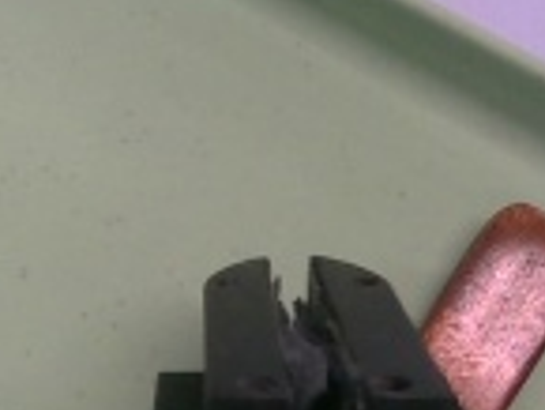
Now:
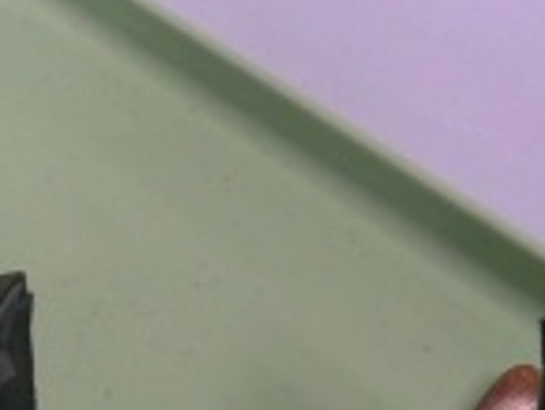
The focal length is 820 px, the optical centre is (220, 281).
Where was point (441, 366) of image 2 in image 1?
[419, 213]
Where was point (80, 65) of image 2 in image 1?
out of view
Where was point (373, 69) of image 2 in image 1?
out of view
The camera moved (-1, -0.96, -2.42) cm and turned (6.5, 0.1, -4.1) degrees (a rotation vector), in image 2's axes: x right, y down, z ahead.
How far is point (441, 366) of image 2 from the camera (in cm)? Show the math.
In image 1: (419, 213)
Lens distortion: small
Corrected for the turn = (419, 213) rotated by (-6.5, -0.1, 4.1) degrees = (418, 320)
Parallax in y = 320 − 366 = -46 px
Pixels from centre = 320 − 281 = 39 px
Depth = (focal length × move down − pixels from centre × move ahead) ÷ parallax = (820 × (-0.96) − 39 × (-2.42)) ÷ (-46) = (-787.2 − (-94.38)) ÷ (-46) = -692.82 ÷ (-46) = 15.1 cm
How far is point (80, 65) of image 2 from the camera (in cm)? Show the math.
In image 1: out of view, so can't triangulate
Depth by eye ≈ 17.8 cm
